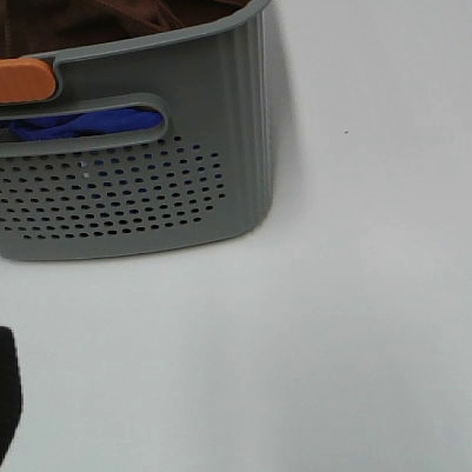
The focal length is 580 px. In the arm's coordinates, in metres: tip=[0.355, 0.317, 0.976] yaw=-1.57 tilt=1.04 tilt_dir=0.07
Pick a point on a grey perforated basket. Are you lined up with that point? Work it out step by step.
Grey perforated basket: at (112, 191)
Spot straight below the gripper: below the image
Gap right in the image ≈ -0.106 m
Gap up in the image ≈ 0.198 m
Image right, in the arm's axes = (cos(yaw), sin(yaw)) = (cos(-1.57), sin(-1.57)) = (0.001, -1.000)
Image up, in the arm's axes = (-sin(yaw), cos(yaw)) = (1.000, 0.001)
Move = gap right · image right + gap up · image up = -0.106 · (0.001, -1.000) + 0.198 · (1.000, 0.001) = (0.198, 0.106) m
Goal = tip + move = (0.355, 0.317) + (0.198, 0.106) = (0.553, 0.423) m
Distance to move = √(0.198² + 0.106²) = 0.225 m
Lined up (within 0.02 m)? 0.225 ≥ 0.02, so no
